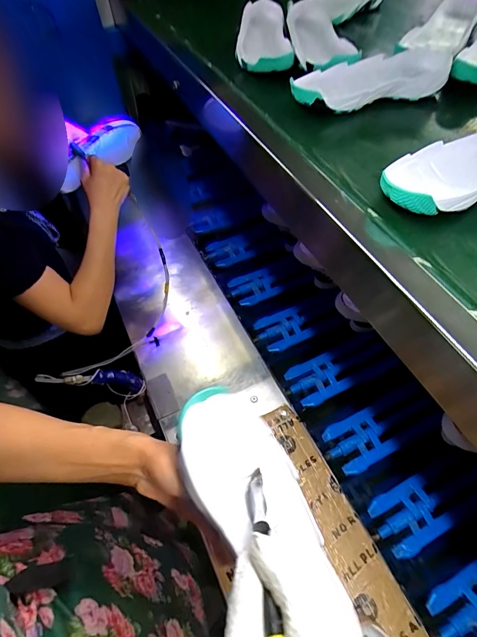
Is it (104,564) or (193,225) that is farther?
(193,225)

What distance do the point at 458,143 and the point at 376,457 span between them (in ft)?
1.714

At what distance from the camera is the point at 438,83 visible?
0.525 m

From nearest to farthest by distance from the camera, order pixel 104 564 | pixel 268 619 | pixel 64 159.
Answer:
pixel 268 619, pixel 104 564, pixel 64 159

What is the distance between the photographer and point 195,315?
31.99 inches

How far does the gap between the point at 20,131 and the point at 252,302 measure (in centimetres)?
59.0

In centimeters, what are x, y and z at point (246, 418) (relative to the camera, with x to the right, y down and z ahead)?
(0.8, 9.7, 34.5)

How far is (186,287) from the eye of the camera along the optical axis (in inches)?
34.08

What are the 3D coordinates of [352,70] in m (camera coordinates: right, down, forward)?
(0.173, -0.377, 0.537)

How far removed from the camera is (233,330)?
0.785 metres

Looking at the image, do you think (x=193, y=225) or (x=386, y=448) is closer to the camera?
(x=386, y=448)

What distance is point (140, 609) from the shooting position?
38.3 cm

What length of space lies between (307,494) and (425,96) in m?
0.655

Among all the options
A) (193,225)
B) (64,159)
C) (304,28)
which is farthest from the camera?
(193,225)

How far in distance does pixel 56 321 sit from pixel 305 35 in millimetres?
655

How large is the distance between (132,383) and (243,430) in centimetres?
37.1

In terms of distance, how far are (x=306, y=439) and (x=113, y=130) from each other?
28.76 inches

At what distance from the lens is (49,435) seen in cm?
34.4

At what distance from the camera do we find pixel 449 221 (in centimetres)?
39.4

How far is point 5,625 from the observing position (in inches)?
7.98

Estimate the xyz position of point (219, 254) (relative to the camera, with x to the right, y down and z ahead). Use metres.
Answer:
(-0.052, -0.170, 0.945)

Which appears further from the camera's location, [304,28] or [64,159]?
[64,159]

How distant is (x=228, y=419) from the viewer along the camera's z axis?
341 mm
